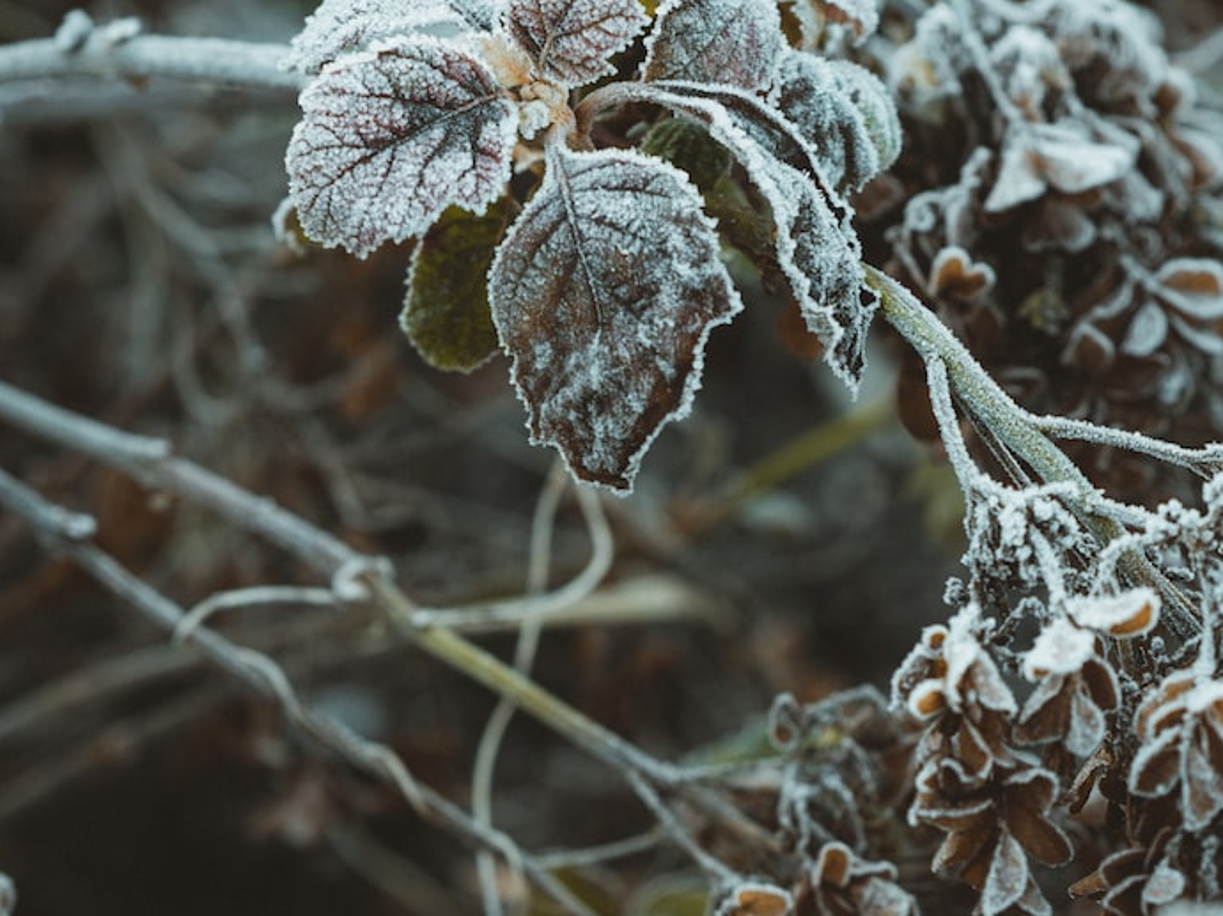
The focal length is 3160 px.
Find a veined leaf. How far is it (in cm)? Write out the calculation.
Position in the image: (608, 303)
Edge pixels: (594, 482), (621, 149)
Span in pixels = √((621 - 594)² + (482 - 149)²) = 334 px
Physical span ≈ 4.0 cm
Depth = focal length · physical span / span in pixels = 3160 · 4.0 / 334 = 37.8 cm
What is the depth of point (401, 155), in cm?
38.0
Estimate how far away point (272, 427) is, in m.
0.582
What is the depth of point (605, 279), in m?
0.375
